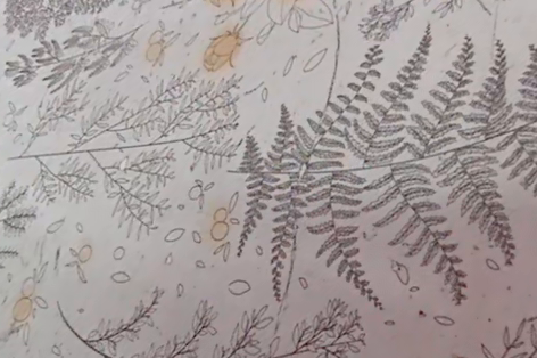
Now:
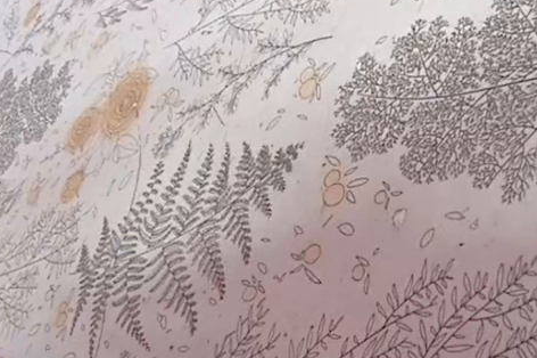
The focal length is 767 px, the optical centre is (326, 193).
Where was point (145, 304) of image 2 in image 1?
[367, 243]
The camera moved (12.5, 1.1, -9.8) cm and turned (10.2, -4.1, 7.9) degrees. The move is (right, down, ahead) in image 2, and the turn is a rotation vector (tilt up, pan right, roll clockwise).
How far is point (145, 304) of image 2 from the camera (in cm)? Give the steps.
Same point in image 1: (367, 243)
Lens distortion: small, but non-square pixels can throw off triangulation
Depth by eye ≈ 36.2 cm
